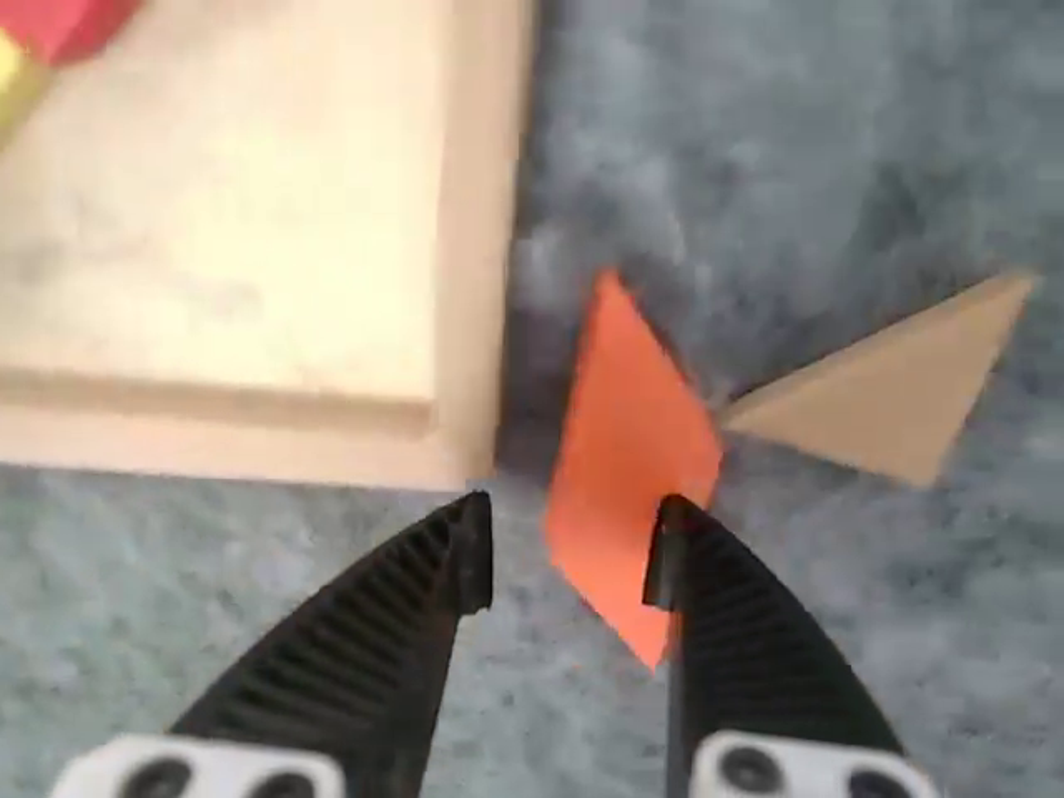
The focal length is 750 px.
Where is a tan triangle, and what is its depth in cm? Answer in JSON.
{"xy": [890, 399], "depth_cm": 11.3}
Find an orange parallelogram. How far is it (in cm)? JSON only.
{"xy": [630, 449], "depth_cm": 12.0}
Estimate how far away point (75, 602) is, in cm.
14.1
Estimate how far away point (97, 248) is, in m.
0.110
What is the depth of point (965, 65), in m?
0.097
